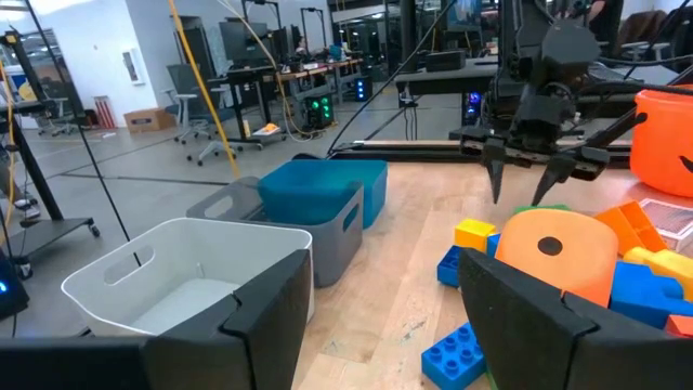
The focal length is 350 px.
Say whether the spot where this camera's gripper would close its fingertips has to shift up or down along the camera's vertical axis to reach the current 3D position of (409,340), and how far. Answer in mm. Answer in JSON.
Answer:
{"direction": "down", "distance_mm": 107}

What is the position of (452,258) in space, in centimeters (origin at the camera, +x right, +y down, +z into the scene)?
(11.0, 6.4, 37.6)

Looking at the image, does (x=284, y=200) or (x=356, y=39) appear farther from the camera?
(x=356, y=39)

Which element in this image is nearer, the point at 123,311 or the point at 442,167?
the point at 123,311

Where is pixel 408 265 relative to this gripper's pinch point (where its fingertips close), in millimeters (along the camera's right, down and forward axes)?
(60, 61, 304)

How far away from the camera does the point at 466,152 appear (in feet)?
1.718

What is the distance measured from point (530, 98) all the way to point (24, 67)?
2.735 metres

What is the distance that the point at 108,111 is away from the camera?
603.3 cm

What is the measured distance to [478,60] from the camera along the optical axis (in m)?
1.237

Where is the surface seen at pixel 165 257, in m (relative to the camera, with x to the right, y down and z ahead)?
(-0.207, 0.066, 0.392)

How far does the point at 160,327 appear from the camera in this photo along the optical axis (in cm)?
34.9

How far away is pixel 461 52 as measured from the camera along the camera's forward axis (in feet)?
3.615

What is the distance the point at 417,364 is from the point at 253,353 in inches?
10.18

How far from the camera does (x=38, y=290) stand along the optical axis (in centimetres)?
197.1

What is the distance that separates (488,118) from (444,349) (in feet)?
1.734

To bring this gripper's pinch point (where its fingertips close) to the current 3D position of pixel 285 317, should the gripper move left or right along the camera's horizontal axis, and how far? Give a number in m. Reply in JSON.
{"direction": "left", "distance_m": 0.025}

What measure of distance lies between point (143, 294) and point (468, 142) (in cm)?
44.7

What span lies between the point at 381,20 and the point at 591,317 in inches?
215.69

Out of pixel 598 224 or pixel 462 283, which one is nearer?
pixel 462 283

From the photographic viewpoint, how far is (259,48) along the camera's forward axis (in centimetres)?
370.3

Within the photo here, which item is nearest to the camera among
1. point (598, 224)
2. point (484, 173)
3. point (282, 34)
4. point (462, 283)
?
point (462, 283)

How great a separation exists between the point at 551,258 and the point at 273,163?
12.025ft

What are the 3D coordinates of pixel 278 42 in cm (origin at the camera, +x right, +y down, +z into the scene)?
(-87.9, -193.7, 435.1)

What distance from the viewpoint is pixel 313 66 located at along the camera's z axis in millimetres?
4496

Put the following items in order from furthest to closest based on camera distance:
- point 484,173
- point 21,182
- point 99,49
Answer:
point 99,49, point 21,182, point 484,173

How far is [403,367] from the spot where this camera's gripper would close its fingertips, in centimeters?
21.3

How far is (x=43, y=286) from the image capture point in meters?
2.014
